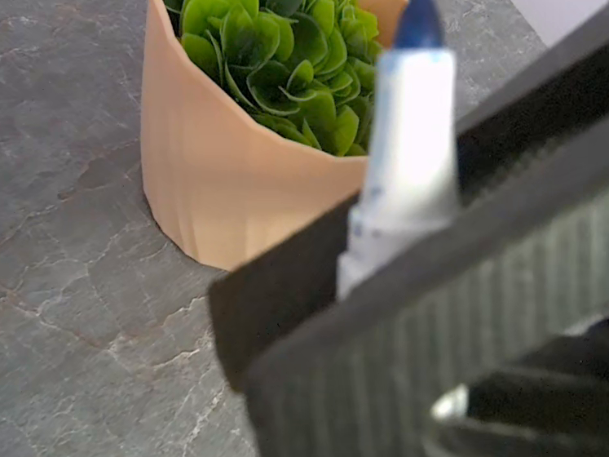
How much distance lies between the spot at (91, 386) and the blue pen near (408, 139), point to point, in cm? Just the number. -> 22.8
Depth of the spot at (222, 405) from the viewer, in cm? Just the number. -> 26.6
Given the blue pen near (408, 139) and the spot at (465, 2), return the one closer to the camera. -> blue pen near (408, 139)
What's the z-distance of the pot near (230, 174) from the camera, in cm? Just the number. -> 21.8
